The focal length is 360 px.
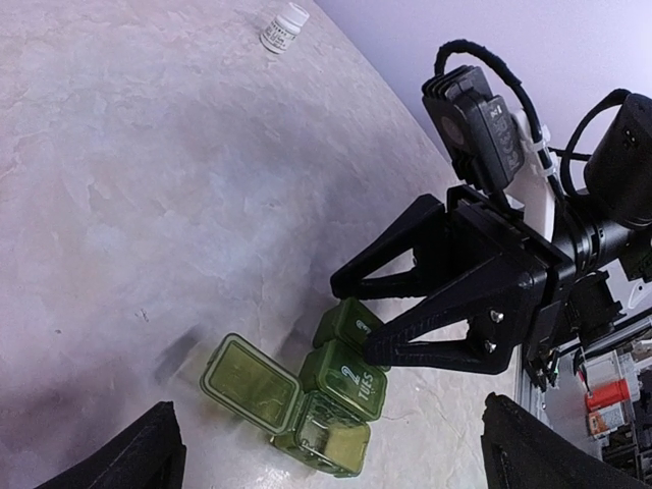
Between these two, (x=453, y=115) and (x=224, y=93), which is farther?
(x=224, y=93)

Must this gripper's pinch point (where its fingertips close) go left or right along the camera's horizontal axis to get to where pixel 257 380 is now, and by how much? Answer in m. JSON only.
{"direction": "left", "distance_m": 0.029}

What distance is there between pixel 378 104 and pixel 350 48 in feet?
0.492

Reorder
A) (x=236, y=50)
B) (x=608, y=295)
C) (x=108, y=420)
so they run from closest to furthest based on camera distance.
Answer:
(x=108, y=420)
(x=236, y=50)
(x=608, y=295)

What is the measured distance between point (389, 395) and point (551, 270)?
124 mm

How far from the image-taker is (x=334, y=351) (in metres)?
0.162

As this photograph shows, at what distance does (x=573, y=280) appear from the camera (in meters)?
0.141

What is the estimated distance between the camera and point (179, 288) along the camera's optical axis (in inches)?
5.85

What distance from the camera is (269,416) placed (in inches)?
5.06

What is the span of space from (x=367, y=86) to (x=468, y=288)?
0.411m

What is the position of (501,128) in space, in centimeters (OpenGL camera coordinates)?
(7.1, 4.7, -13.0)

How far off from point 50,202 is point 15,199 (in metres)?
0.016

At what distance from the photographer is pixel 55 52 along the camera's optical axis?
0.145 metres

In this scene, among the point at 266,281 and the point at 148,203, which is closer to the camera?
the point at 148,203

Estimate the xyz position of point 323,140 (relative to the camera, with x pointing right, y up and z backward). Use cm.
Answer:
(-0.3, 9.1, -30.5)

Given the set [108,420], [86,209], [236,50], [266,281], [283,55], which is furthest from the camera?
[283,55]

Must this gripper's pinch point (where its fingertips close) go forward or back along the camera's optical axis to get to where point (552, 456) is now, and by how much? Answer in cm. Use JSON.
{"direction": "back", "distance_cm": 3.7}

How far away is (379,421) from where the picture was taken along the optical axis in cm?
19.3

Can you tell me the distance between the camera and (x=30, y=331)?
3.72 inches

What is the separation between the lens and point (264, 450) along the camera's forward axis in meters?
0.137

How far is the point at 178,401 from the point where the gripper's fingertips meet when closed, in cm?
6.7

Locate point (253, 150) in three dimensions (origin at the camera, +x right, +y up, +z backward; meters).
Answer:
(-0.049, 0.063, -0.230)

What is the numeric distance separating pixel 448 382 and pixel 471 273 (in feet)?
0.495

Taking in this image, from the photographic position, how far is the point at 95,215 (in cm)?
13.3

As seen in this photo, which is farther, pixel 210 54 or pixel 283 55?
pixel 283 55

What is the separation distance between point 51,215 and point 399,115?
0.492 m

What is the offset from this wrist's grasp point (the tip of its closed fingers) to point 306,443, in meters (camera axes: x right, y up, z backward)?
(-0.010, -0.030, -0.037)
